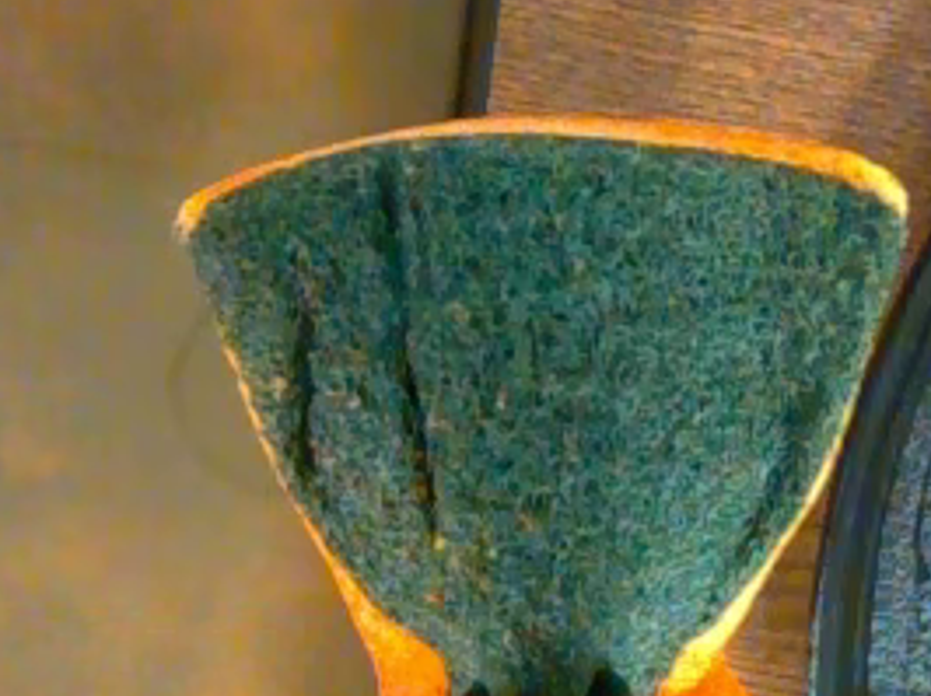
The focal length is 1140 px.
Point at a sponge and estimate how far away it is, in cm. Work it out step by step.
Location: (551, 306)
Opposite edges: (303, 506), (872, 329)
Apparent size = sqrt((872 - 303)**2 + (506 - 329)**2) = 596 px
Physical size ~ 5.0 cm
Distance from the camera = focal length * physical size / apparent size = 1140 * 5.0 / 596 = 9.6 cm
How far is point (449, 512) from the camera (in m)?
0.09
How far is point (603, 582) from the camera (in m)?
0.09
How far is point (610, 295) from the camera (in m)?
0.09
